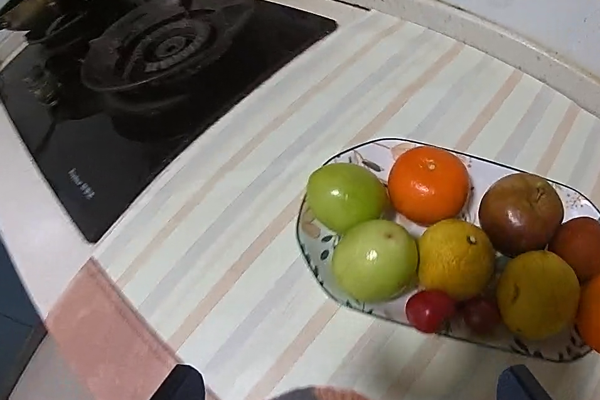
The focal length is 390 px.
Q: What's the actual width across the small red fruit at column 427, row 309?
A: About 3.0 cm.
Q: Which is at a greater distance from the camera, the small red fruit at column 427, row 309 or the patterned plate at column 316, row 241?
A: The patterned plate.
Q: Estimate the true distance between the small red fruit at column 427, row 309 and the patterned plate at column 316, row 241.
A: About 10.3 cm.
